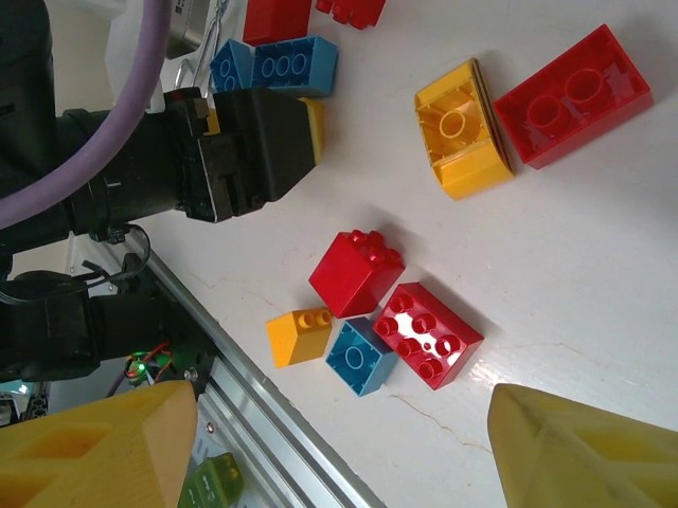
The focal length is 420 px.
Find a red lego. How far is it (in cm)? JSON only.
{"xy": [589, 90], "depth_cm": 16.2}
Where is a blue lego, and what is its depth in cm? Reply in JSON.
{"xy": [363, 360], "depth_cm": 23.4}
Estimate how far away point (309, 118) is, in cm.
23.9
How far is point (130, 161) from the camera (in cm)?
19.4
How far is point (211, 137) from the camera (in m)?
0.198
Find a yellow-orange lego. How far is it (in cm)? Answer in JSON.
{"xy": [456, 113], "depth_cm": 19.7}
